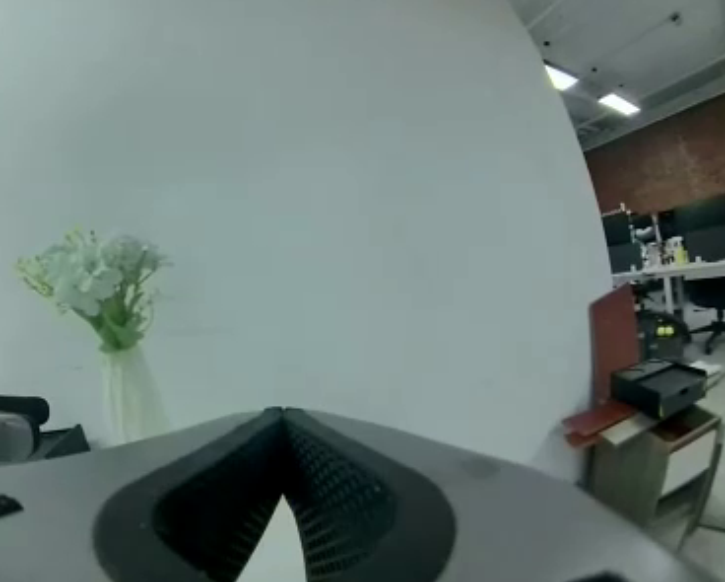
### Compute the depth of pixel (513, 219) in camera coordinates. Round it. Tell me briefly.
32 inches from the camera.

### Pixel (345, 298) is how far from the camera? Round it. Answer in a sentence.
It's roughly 23 inches from the lens.

### Pixel (513, 95) — depth? Round it. Tell me briefly.
35 inches from the camera.

### Given pixel (288, 229) and pixel (483, 440), return the one farther from the camera. Tell me briefly.
Pixel (483, 440).

### What depth would a depth sensor at the camera report for pixel (395, 488)? Round it. Tell me briefly.
Roughly 3 inches.

